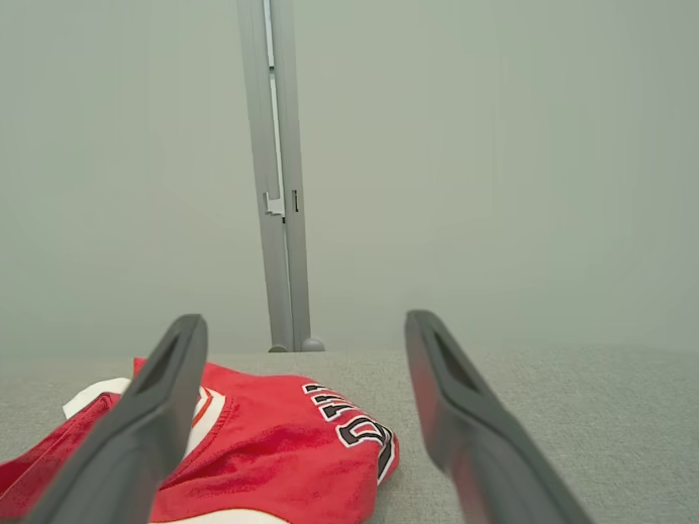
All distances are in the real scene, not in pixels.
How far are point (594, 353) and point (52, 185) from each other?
Approximately 82.0 cm
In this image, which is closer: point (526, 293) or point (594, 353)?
Point (594, 353)
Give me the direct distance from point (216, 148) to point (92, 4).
Approximately 28.0 cm
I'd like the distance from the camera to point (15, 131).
Approximately 76.0 cm
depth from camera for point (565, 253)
Approximately 82.9 cm
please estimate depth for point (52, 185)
Approximately 78.3 cm
